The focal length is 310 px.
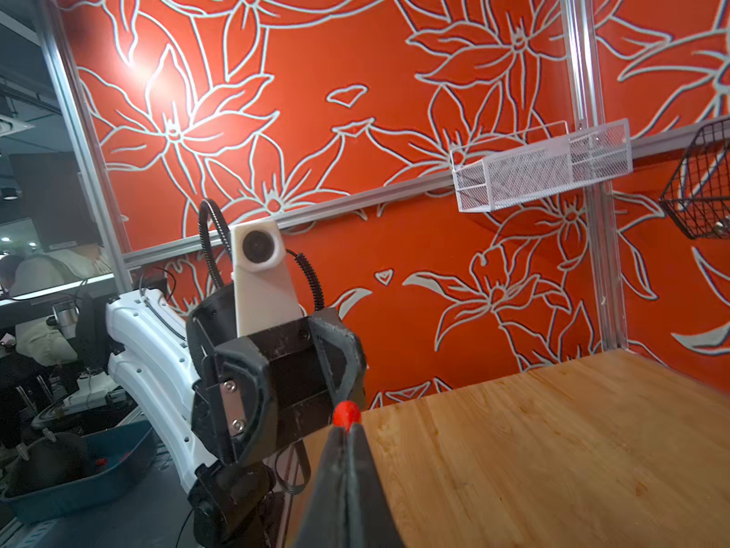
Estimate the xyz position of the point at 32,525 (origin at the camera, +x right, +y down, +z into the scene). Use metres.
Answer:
(-0.623, 0.439, 0.546)

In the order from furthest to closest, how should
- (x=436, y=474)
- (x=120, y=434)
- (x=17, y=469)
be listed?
1. (x=120, y=434)
2. (x=17, y=469)
3. (x=436, y=474)

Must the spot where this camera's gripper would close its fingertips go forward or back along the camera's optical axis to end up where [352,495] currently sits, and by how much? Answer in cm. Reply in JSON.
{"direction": "back", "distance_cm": 2.7}

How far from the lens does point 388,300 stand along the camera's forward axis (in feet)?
2.316

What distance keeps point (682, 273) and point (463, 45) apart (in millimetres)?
582

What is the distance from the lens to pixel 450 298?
0.720m

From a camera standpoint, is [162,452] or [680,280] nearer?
[680,280]

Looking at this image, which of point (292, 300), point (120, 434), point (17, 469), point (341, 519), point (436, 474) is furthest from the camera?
point (120, 434)

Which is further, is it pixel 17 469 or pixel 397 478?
pixel 17 469

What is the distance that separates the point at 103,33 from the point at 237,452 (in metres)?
0.816

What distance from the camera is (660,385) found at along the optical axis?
58.0cm

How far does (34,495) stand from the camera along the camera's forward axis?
0.540 meters

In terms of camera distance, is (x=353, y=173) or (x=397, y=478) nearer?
(x=397, y=478)

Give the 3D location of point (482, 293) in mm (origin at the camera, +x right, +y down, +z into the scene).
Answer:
(269, 40, 725)

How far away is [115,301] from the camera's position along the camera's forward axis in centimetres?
41.4

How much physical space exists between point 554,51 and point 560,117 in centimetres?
12.8

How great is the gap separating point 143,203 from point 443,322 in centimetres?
70.6

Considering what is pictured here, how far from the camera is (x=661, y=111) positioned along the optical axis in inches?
22.00

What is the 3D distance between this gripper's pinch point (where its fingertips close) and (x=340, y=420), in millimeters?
18

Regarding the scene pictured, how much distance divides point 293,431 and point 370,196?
0.521 m

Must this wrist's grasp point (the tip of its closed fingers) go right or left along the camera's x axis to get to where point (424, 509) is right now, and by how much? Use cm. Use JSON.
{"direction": "right", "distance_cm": 8.6}

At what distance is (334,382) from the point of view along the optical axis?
18.5 cm

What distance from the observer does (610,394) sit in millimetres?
581

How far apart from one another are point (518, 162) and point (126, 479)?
36.12 inches

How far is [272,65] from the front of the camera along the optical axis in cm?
61.4

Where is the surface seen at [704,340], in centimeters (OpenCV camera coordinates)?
(60.0, 11.0, 58.3)

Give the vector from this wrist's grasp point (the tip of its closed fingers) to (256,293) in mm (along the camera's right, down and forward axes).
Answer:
(-69, -36, 109)
